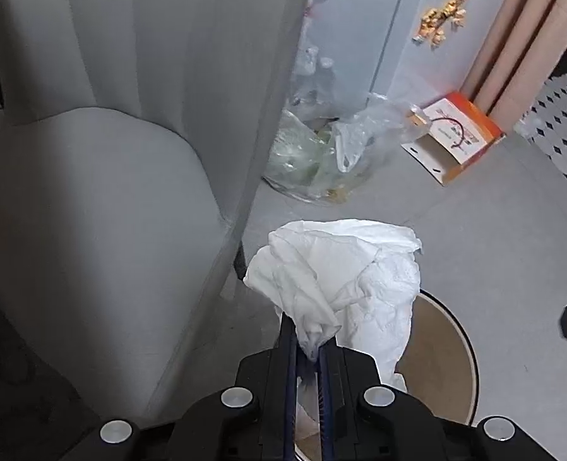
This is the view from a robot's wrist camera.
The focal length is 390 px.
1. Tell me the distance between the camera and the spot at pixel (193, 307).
15.3 inches.
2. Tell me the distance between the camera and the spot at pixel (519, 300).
35.6 inches.
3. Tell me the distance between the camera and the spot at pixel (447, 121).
40.8 inches.
